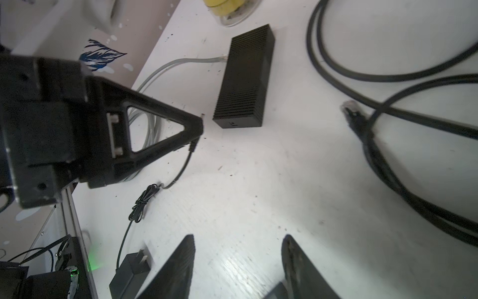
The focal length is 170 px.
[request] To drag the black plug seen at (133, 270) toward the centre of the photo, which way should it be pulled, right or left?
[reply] right
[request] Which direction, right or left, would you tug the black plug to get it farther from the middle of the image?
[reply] left
